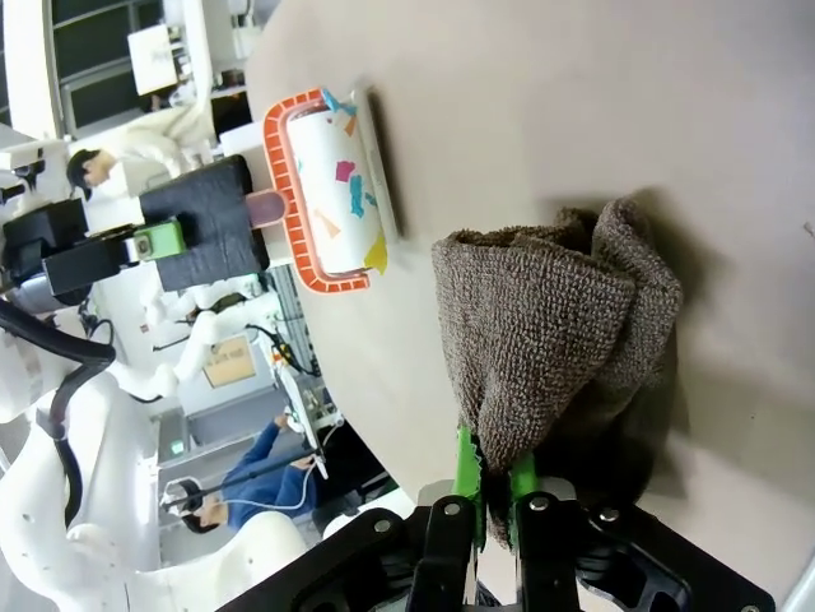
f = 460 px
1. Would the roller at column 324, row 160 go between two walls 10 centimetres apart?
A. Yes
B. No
A. Yes
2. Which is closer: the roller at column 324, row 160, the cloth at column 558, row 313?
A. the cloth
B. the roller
A. the cloth
